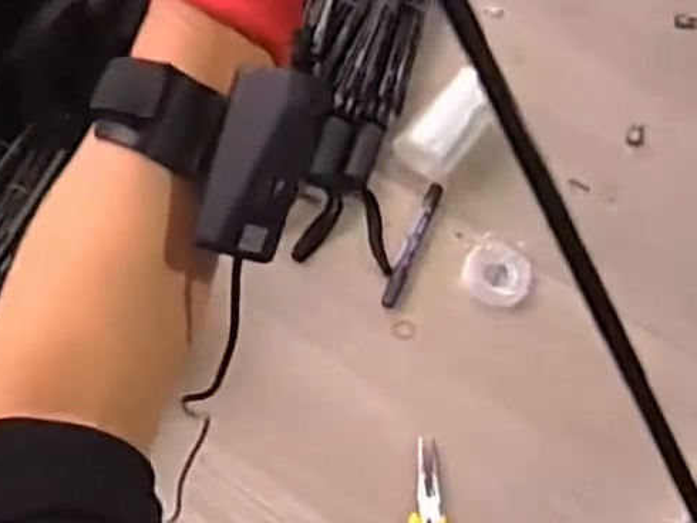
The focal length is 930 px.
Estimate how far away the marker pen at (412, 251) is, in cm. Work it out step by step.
Opposite edges: (438, 183), (385, 308)
Actual size parallel to the image plane ≈ 12.6 cm
Size in pixels = √((438 − 385)² + (308 − 183)²) = 136 px
Depth = focal length × actual size ÷ size in pixels = 930 × 12.6 ÷ 136 = 86.2 cm
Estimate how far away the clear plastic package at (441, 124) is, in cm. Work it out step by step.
Opposite edges: (480, 81), (402, 163)
Actual size parallel to the image plane ≈ 10.5 cm
Size in pixels = √((480 − 402)² + (163 − 81)²) = 113 px
Depth = focal length × actual size ÷ size in pixels = 930 × 10.5 ÷ 113 = 86.4 cm
